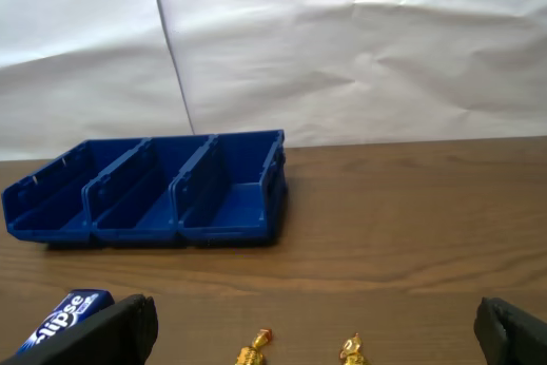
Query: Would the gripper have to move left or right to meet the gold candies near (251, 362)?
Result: left
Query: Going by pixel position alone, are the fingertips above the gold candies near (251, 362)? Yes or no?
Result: Yes.
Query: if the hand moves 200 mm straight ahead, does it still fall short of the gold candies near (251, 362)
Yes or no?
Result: No.
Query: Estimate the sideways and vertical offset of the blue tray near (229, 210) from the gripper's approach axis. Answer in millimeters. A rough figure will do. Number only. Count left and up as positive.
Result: 124, -160
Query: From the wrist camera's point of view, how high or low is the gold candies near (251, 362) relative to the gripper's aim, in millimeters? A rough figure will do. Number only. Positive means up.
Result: -159
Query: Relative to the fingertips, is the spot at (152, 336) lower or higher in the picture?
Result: Lower.
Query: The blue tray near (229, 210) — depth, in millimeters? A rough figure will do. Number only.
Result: 450
